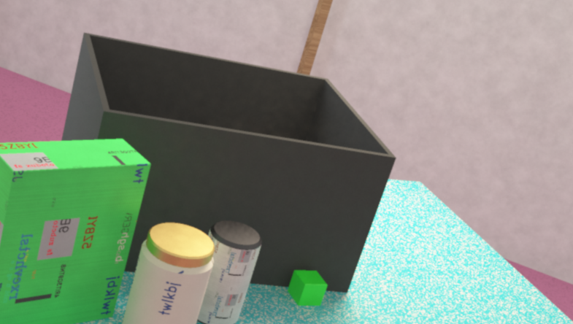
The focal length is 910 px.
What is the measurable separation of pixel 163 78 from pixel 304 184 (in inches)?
12.96

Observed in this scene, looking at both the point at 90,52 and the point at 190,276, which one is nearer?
the point at 190,276

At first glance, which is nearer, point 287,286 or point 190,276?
point 190,276

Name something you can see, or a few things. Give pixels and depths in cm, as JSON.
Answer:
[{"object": "jar", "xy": [168, 283], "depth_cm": 100.3}, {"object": "can", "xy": [229, 272], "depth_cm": 110.3}, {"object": "block", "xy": [307, 287], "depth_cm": 123.3}, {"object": "box", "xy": [54, 232], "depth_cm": 97.8}]

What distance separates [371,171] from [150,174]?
11.84 inches

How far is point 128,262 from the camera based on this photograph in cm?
119.3

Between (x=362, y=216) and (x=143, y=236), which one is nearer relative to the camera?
(x=143, y=236)

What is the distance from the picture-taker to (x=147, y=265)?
1.007 meters

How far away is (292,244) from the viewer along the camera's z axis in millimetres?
1251

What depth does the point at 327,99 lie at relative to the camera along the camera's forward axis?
146.2 cm

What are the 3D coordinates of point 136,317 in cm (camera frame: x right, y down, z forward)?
(-17.1, 17.7, 103.1)

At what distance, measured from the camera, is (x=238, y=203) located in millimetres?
1199

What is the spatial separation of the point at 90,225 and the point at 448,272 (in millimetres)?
678

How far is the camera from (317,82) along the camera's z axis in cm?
148.1

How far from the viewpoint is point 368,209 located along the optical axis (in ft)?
4.135

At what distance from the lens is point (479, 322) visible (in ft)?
4.426

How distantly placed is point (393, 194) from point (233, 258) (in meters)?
0.675

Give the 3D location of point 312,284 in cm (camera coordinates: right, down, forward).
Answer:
(3.6, 16.7, 123.5)
